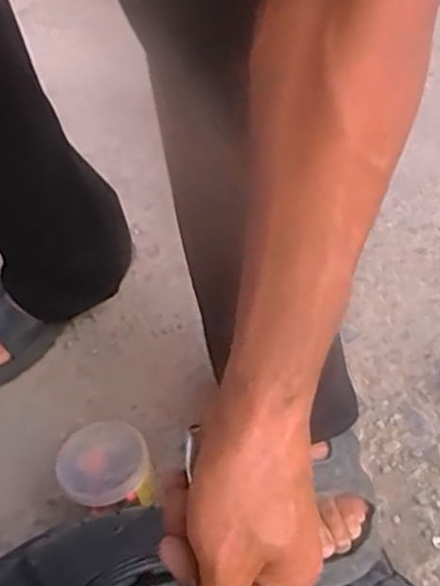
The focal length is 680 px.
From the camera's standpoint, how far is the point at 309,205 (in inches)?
12.22

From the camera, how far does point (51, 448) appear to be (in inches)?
29.85

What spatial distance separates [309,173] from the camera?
0.311 metres

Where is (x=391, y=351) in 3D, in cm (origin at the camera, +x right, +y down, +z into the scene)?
(20.8, 7.1, 80.6)

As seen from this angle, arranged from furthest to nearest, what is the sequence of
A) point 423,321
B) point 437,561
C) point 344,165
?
point 423,321, point 437,561, point 344,165

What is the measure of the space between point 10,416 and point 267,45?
595 millimetres

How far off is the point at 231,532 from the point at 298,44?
227 millimetres

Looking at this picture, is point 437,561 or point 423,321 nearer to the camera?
point 437,561

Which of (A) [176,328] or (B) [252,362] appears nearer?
(B) [252,362]

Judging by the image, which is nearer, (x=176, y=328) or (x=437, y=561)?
(x=437, y=561)

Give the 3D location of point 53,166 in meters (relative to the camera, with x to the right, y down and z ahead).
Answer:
(-0.202, -0.155, 0.861)

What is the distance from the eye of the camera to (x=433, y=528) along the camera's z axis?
63.8cm

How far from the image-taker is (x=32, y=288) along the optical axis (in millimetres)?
844

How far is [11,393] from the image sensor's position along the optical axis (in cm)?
82.0

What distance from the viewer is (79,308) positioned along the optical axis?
0.851 m

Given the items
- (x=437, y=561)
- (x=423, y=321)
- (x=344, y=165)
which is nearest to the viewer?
(x=344, y=165)

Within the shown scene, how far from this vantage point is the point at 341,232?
1.037 ft

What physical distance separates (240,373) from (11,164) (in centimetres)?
61.4

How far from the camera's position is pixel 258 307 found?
326mm

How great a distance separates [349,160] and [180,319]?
1.944 feet

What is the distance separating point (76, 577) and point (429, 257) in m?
0.649

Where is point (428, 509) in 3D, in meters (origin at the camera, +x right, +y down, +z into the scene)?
(0.206, 0.214, 0.653)

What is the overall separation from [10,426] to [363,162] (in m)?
0.598
